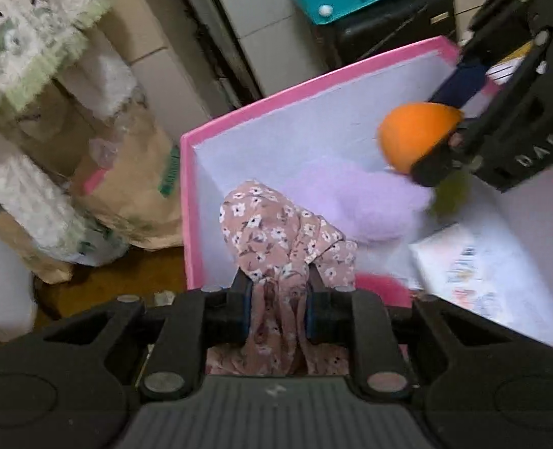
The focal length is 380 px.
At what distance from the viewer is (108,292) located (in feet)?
4.003

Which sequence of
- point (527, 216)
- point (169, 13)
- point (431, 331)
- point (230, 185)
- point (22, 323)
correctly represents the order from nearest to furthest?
point (431, 331), point (527, 216), point (230, 185), point (169, 13), point (22, 323)

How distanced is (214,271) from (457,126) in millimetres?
144

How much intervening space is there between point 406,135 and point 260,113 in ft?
0.344

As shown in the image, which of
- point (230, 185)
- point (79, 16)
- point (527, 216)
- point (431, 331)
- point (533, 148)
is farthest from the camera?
point (79, 16)

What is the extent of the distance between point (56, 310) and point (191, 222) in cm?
132.5

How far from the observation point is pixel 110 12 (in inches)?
32.81

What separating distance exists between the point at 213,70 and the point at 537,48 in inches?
48.32

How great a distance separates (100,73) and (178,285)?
0.665 metres

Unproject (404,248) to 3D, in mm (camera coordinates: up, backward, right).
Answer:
(-17, -237, 83)

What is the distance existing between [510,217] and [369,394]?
227mm

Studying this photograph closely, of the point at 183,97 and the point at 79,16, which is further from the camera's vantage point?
the point at 183,97

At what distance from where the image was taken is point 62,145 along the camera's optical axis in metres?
1.044

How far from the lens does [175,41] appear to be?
98.0 centimetres

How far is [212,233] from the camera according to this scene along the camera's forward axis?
229 millimetres

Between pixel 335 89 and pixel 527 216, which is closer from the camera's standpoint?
pixel 527 216

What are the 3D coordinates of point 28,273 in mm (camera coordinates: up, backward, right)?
(-198, -1136, -875)

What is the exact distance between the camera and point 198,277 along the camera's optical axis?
184mm

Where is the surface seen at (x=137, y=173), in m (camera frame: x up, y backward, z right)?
(0.120, -0.874, -0.339)

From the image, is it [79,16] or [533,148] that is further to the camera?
[79,16]

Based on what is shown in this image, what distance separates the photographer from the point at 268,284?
12.7cm

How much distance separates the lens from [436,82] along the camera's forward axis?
0.250 metres

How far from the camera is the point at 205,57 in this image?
1.159m
